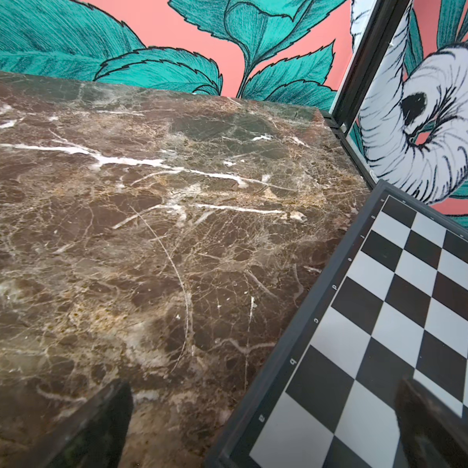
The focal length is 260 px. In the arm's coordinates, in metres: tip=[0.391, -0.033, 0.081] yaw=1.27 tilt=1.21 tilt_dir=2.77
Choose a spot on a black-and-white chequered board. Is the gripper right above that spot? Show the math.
Black-and-white chequered board: at (417, 316)
Going straight down, the gripper lands at: (250, 410)
Gap right in the image: about 0.107 m
Gap up in the image: about 0.054 m
Image right, in the arm's axes = (cos(yaw), sin(yaw)) = (cos(1.27), sin(1.27)) = (0.296, 0.955)
Image up, in the arm's axes = (-sin(yaw), cos(yaw)) = (-0.955, 0.296)
Move = gap right * image right + gap up * image up = 0.107 * (0.296, 0.955) + 0.054 * (-0.955, 0.296) = (-0.020, 0.118) m
Goal = tip + move = (0.391, -0.033) + (-0.020, 0.118) = (0.371, 0.085) m
Length of the move = sqrt((-0.020)^2 + 0.118^2) = 0.120 m
Lined up (within 0.02 m)? 0.120 >= 0.02, so no
